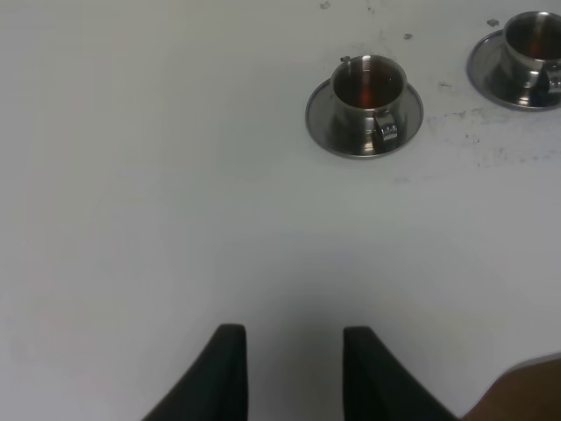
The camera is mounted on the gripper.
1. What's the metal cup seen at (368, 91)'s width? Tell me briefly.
Best guess: 4.9 cm.
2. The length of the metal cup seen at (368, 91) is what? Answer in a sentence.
It's about 7.7 cm long.
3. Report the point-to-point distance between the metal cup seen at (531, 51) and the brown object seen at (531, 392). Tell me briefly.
About 27.6 cm.
